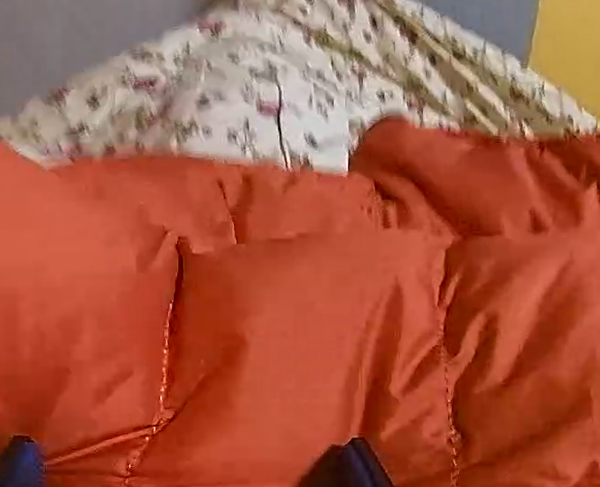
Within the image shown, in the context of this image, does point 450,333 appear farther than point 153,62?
No

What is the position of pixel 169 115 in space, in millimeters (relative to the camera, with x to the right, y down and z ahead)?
(-98, -102, 421)

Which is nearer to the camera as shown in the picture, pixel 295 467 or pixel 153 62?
pixel 295 467

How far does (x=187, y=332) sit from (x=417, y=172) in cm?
16.8

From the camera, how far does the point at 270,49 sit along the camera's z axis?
556 mm

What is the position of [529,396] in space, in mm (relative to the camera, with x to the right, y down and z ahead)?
(57, 34, 123)

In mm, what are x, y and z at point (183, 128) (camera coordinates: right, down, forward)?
(-81, -84, 393)

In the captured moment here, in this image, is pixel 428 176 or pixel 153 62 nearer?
pixel 428 176

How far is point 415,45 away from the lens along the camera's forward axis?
2.521 ft

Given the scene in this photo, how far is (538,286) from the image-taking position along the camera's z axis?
0.148m

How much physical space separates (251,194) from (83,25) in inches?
46.25

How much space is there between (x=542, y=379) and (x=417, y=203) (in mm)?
133

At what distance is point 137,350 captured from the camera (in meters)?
0.118

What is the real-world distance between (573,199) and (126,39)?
117.5 cm

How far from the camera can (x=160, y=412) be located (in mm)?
109

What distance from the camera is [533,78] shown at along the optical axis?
751mm

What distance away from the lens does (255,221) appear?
206 mm

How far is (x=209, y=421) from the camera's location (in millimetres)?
106

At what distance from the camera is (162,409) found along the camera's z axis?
109 mm

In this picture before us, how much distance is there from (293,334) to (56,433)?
0.055m

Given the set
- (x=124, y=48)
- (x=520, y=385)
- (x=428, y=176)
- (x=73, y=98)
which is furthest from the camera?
(x=124, y=48)

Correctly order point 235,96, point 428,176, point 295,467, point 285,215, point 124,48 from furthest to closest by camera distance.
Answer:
point 124,48, point 235,96, point 428,176, point 285,215, point 295,467
